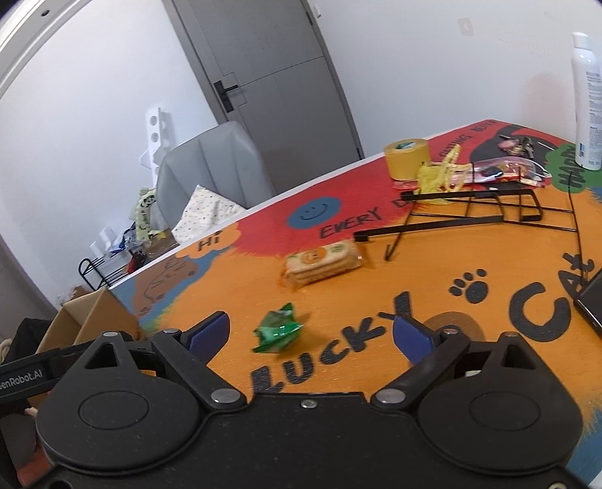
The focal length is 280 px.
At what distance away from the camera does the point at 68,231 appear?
1.756 meters

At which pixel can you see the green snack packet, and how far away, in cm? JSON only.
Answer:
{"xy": [277, 329], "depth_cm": 24.9}

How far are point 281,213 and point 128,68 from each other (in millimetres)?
1851

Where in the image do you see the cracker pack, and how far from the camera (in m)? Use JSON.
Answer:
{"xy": [322, 261], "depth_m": 0.320}

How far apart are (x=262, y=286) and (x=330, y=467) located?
33.1 centimetres

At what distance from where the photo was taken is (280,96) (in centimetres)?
170.7

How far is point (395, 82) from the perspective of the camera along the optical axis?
3.456 ft

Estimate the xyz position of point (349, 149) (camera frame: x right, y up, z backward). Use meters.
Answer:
(0.302, 0.735, -2.001)

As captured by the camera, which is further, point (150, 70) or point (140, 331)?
point (150, 70)

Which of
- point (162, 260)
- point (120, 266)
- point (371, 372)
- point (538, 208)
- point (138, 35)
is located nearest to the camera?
point (371, 372)

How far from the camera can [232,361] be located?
277 mm

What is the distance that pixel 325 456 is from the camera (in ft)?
0.132

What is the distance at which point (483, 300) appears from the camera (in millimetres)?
223

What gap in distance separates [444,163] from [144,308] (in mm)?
537

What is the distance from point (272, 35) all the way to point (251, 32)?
0.454 feet

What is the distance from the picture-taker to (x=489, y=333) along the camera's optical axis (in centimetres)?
19.7

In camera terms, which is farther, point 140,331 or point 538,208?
point 140,331

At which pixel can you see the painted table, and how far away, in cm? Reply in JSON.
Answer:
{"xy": [263, 263], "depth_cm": 40.4}

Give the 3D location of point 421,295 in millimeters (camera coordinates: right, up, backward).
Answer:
(111, -47, -259)

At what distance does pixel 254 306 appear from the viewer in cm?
33.8
